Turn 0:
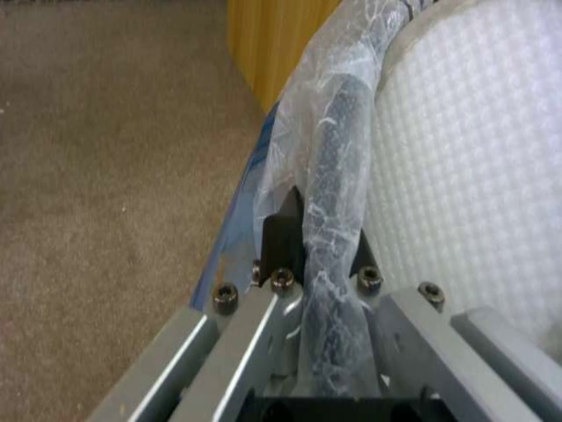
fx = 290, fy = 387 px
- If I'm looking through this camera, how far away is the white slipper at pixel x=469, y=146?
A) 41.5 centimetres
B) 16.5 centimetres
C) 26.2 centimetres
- B) 16.5 centimetres
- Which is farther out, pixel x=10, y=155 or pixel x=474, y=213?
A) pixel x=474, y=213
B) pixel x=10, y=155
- B) pixel x=10, y=155
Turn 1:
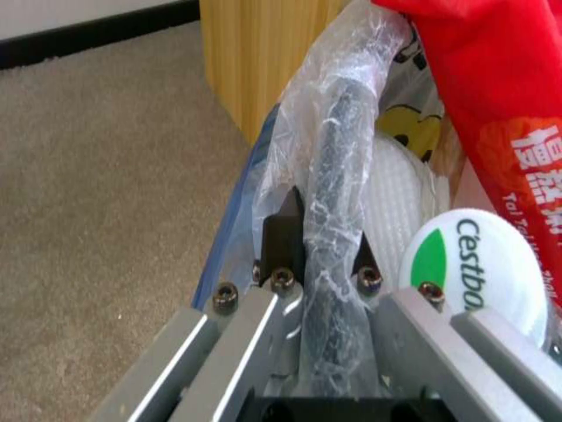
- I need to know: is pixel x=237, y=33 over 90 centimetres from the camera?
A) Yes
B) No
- B) No
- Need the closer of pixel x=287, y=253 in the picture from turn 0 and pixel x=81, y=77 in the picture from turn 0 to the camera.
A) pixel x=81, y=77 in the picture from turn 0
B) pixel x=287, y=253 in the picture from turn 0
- B) pixel x=287, y=253 in the picture from turn 0
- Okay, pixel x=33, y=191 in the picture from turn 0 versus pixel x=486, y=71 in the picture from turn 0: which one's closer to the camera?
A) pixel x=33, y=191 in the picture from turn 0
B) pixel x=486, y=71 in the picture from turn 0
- B) pixel x=486, y=71 in the picture from turn 0
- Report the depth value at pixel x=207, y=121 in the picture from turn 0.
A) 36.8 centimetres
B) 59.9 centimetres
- B) 59.9 centimetres
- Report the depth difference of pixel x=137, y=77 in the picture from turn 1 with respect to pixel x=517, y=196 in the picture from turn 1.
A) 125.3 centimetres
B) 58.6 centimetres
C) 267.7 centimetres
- B) 58.6 centimetres
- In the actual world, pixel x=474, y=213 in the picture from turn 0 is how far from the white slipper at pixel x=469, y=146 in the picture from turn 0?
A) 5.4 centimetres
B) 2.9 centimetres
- B) 2.9 centimetres
